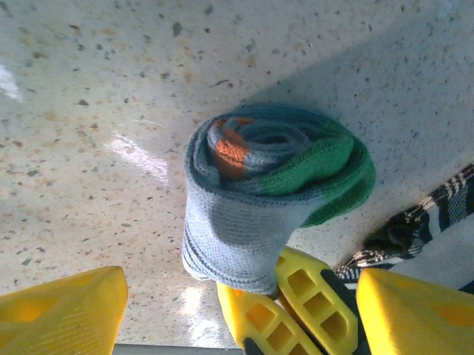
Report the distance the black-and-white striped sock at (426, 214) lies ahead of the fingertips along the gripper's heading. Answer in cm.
13.1
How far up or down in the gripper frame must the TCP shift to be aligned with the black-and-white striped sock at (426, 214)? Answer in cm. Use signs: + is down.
6.2
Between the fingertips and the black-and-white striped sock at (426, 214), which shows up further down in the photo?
The fingertips
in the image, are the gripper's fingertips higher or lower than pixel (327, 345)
Higher
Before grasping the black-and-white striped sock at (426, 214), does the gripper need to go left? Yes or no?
No
